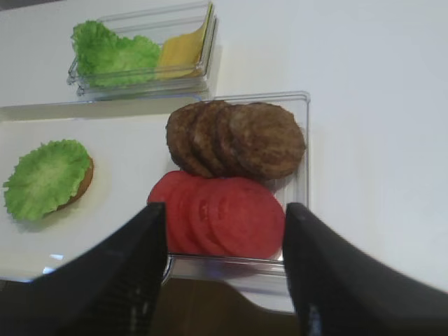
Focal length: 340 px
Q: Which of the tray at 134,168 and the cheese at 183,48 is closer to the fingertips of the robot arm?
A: Closer one's the tray.
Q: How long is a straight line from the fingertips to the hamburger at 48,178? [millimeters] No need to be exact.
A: Approximately 386 millimeters.
